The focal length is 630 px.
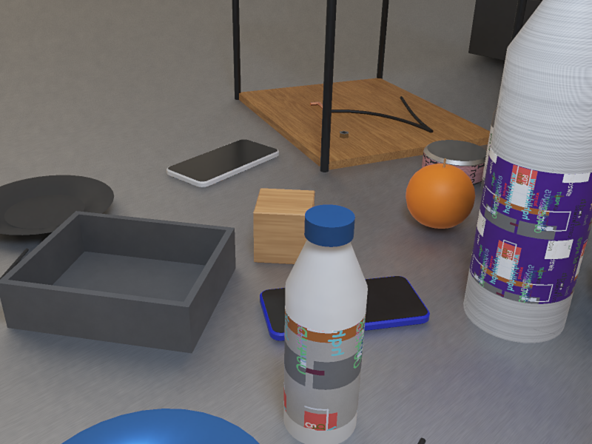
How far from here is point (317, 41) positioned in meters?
1.579

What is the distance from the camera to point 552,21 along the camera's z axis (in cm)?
43.8

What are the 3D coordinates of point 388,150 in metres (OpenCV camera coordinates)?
(0.130, -0.101, 0.894)

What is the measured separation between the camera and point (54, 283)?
596 mm

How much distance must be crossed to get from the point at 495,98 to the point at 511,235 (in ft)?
2.440

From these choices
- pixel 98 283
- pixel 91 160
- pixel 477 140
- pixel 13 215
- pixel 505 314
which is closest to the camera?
pixel 505 314

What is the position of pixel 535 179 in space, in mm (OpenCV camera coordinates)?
(178, -32, 472)

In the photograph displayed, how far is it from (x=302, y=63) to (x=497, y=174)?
949mm

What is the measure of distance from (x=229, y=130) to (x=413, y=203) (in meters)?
0.396

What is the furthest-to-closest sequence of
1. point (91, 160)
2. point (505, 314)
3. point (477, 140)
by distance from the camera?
point (477, 140), point (91, 160), point (505, 314)

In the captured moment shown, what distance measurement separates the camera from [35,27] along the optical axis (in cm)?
167.6

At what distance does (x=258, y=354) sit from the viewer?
516 millimetres

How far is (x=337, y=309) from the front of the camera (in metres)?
0.379

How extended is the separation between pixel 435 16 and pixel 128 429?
5.813ft

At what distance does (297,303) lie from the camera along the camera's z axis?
1.266ft

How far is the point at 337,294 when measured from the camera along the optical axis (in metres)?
0.378

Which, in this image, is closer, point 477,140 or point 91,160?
point 91,160

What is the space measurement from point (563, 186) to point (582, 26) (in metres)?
0.113

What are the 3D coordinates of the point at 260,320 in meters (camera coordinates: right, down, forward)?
(-0.031, 0.087, 0.556)

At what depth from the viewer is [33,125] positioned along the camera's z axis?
39.13 inches

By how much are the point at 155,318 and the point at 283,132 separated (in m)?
0.516

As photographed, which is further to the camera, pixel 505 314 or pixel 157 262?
pixel 157 262

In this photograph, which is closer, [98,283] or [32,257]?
[32,257]
